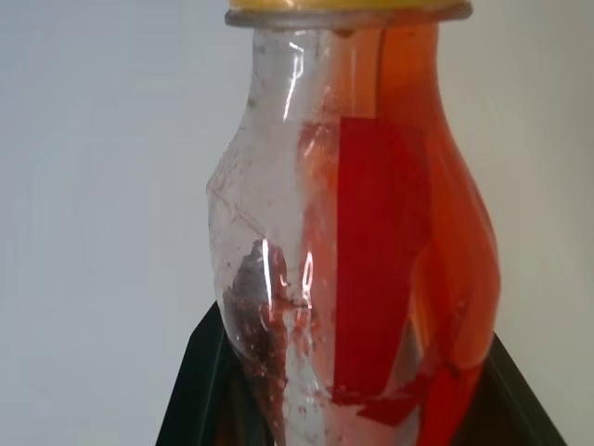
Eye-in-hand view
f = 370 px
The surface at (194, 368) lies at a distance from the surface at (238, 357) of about 0.01m.
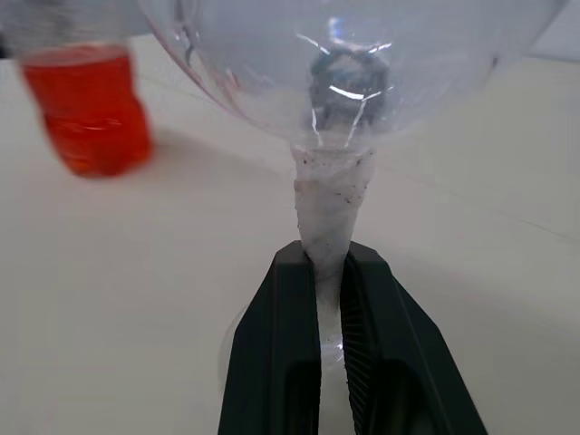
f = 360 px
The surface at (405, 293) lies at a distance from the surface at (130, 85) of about 0.22m.
